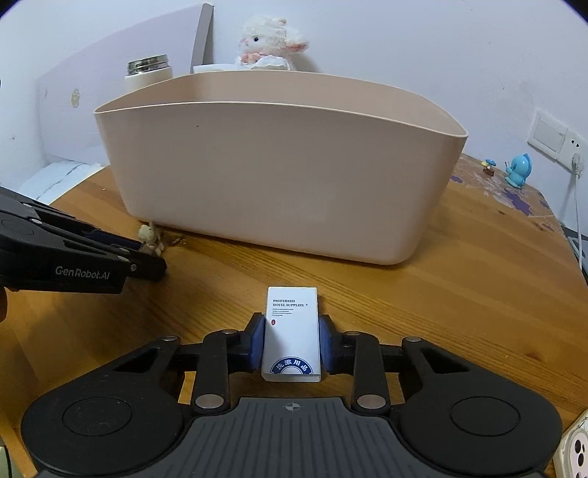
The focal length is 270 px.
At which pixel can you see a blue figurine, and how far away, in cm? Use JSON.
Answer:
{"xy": [519, 169], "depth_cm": 35.5}

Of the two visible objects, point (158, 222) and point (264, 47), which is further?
point (264, 47)

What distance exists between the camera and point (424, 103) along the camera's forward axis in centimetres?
22.6

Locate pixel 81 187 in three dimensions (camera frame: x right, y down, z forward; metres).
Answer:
(-0.291, -0.095, 0.284)

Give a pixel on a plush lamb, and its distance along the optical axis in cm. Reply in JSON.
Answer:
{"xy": [270, 44], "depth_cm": 40.1}

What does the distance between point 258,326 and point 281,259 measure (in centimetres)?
9.2

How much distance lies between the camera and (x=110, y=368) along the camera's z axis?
0.203ft

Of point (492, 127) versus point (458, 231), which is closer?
point (458, 231)

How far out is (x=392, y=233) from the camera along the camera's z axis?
6.46 inches

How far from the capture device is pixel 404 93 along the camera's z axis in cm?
24.6

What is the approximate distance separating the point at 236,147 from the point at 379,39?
0.482m

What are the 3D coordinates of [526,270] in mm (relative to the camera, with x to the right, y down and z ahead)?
(248, 15, 216)

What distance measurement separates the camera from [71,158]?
0.939m

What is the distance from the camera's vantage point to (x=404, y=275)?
0.202 m

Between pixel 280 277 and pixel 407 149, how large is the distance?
0.390 feet

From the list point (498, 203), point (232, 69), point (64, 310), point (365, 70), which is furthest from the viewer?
point (365, 70)

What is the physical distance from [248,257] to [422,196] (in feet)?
0.427

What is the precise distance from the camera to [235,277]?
19.1cm

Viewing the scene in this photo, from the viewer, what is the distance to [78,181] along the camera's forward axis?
0.794 metres
